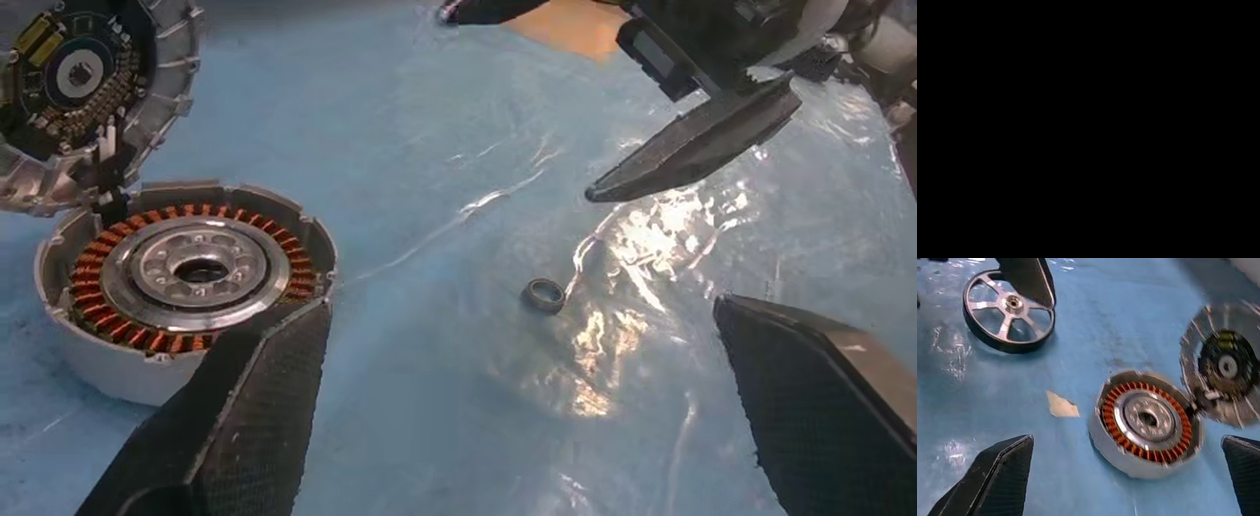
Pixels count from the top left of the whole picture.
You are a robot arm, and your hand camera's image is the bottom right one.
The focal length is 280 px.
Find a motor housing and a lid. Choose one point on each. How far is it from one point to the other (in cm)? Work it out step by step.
Motor housing: pixel (1148, 424), depth: about 22.3 cm
Lid: pixel (1233, 365), depth: about 20.1 cm
Difference across the image: about 7.2 cm
Depth difference = 22.3 - 20.1 = 2.2 cm
Total distance = sqrt(difference across the image^2 + depth difference^2) = sqrt(7.2^2 + 2.2^2) = 7.5 cm
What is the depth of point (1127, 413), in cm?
22.3
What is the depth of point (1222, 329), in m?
0.20
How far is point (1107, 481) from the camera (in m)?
0.22
